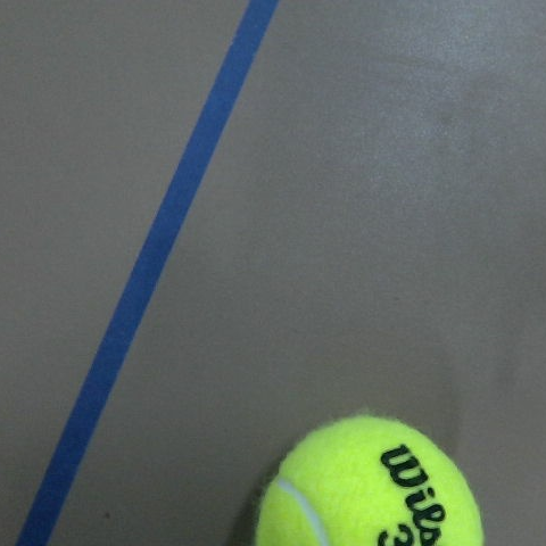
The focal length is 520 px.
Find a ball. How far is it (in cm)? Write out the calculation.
Location: (366, 482)
Opposite edges: (273, 480), (465, 480)
Size in pixels = 465 - 273 = 192 px
Real size ≈ 5.7 cm
Depth = focal length × real size / size in pixels = 520 × 5.7 / 192 = 15.4 cm
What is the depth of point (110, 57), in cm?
19.5
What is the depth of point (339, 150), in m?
0.201
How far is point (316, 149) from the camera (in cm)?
20.0
